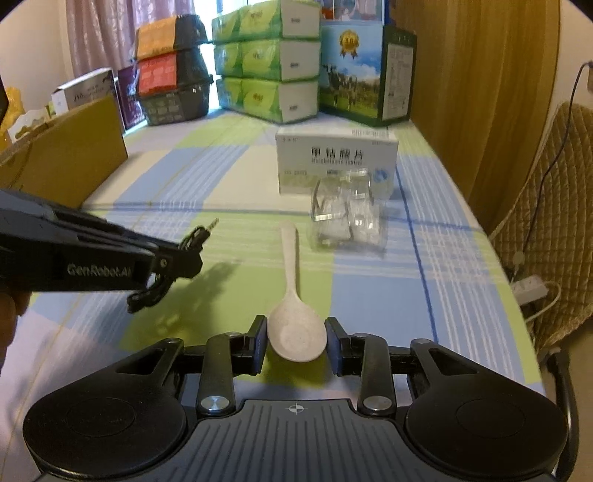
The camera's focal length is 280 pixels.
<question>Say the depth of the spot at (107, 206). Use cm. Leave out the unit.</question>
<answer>31.0</answer>
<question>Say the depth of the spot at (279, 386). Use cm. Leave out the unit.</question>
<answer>15.2</answer>
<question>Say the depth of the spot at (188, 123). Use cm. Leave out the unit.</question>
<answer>54.1</answer>
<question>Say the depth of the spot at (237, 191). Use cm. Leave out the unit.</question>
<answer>31.2</answer>
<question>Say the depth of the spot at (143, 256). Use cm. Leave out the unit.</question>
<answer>11.0</answer>
